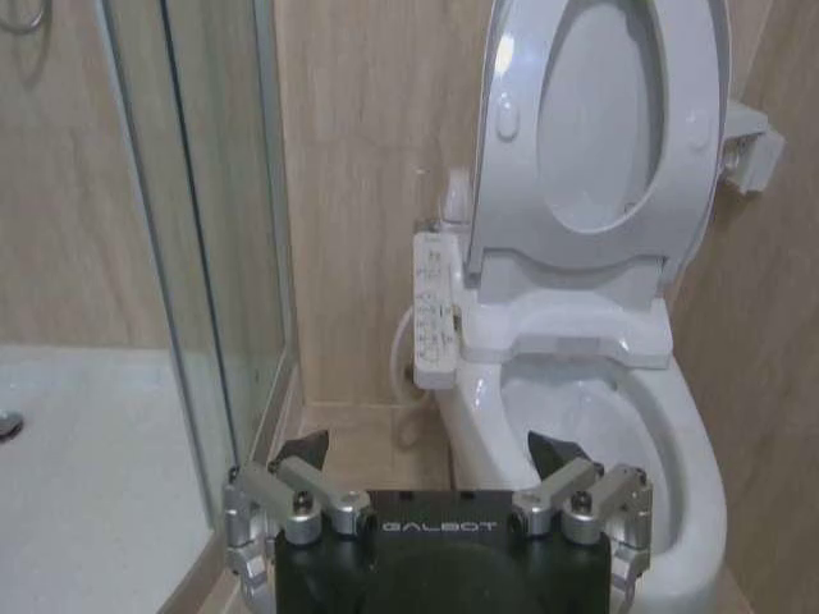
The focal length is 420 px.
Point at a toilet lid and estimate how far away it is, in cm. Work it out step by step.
Pixel: (607, 90)
Endpoints: (479, 133), (721, 140)
Size in pixels = sqrt((721 - 479)**2 + (140 - 133)**2) = 242 px
Real size ~ 37.0 cm
Depth = focal length * real size / size in pixels = 420 * 37.0 / 242 = 64.2 cm
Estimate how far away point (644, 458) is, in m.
0.643
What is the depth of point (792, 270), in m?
0.813
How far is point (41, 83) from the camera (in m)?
0.904
